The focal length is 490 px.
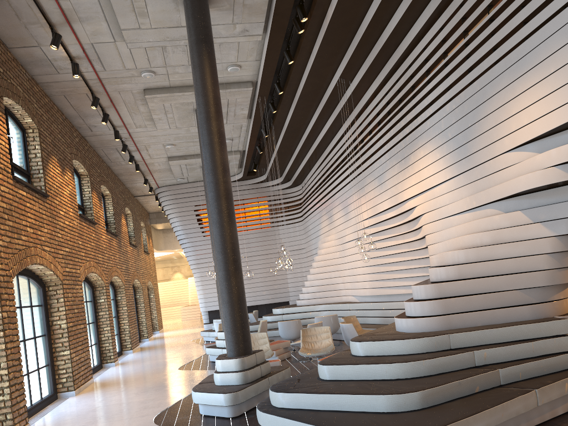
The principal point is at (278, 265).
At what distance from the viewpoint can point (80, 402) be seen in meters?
8.79

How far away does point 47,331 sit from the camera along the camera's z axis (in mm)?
9328

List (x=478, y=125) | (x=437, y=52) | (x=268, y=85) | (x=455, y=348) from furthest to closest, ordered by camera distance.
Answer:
(x=268, y=85), (x=437, y=52), (x=478, y=125), (x=455, y=348)

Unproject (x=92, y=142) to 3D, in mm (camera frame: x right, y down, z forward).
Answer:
(-5095, -3382, 13440)

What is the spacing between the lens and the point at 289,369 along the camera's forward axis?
7.65m

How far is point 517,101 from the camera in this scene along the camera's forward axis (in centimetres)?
551

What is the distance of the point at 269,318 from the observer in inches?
574

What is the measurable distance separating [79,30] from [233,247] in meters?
4.48

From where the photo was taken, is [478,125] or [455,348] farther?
[478,125]

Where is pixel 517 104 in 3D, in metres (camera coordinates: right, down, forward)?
(2.70, -1.83, 5.52)

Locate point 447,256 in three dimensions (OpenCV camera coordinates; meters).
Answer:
(2.14, -0.12, 6.18)

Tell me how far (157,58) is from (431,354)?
7401mm

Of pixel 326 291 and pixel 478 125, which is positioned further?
pixel 326 291

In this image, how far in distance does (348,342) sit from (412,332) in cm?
368

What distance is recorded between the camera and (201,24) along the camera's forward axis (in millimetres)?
7124

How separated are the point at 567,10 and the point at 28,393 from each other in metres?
9.05

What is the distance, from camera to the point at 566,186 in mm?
5369

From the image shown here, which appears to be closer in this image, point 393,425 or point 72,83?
point 393,425

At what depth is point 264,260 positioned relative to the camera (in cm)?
1969

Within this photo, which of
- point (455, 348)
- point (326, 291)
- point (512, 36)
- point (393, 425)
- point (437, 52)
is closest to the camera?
point (393, 425)

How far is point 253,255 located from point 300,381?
14421 millimetres

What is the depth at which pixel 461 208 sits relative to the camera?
6928mm

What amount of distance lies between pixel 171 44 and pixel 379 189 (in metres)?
4.87
